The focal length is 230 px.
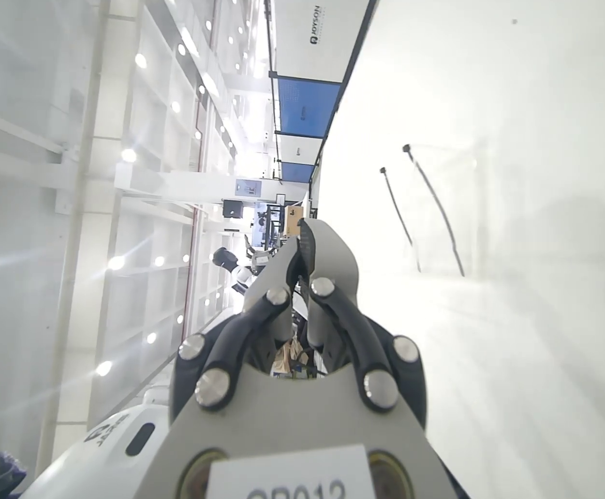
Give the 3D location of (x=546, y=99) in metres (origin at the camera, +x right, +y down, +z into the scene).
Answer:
(0.118, -0.072, 0.098)

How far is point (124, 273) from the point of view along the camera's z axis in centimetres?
516.1

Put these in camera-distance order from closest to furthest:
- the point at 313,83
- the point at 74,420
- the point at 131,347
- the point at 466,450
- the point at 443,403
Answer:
the point at 466,450 < the point at 443,403 < the point at 313,83 < the point at 74,420 < the point at 131,347

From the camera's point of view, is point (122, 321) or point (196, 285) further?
point (196, 285)

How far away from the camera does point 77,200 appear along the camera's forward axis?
14.475ft

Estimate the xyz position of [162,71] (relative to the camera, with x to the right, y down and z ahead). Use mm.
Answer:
(-3717, -4782, 5542)

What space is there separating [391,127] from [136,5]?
762.7 centimetres

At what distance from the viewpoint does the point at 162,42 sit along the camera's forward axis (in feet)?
17.434

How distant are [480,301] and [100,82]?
7212 mm

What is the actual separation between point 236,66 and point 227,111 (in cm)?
125.5

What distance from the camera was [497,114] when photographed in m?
0.125

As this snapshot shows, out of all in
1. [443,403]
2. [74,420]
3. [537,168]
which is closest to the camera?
[537,168]

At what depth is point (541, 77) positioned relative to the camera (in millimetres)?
101

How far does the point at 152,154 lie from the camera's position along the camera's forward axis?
5.751 metres

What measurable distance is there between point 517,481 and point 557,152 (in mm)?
155

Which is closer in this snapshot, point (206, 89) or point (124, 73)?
point (124, 73)

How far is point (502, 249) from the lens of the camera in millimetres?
119

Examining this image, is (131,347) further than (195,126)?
No

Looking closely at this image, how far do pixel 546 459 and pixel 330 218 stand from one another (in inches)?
22.84

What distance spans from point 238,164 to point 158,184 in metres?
2.581

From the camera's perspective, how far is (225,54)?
19.950ft

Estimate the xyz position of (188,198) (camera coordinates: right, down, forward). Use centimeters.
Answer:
(-288.3, -134.0, 554.2)

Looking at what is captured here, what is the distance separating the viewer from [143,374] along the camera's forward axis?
603.4cm
